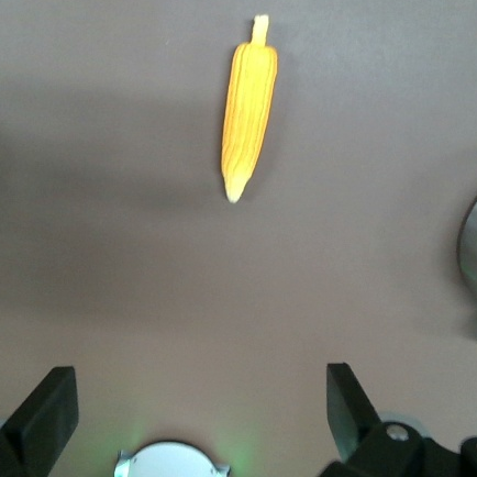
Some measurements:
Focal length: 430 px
What's the left-right and up-down distance between where the gripper is pointing and the corn located at (x=254, y=67)?
Answer:
3.8 cm to the right, 18.2 cm up.
Camera distance of the corn located at (x=254, y=67)?
Answer:
45.2 cm.
